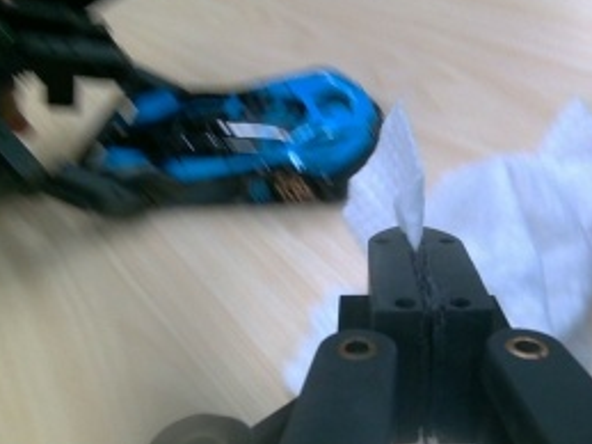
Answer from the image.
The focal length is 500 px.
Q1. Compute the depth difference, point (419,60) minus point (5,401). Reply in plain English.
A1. Point (419,60) is 3.6 cm farther back.

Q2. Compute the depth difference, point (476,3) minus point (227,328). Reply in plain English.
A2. Point (476,3) is 7.5 cm farther back.

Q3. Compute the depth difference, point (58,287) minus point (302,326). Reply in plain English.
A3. Point (58,287) is 7.5 cm farther back.

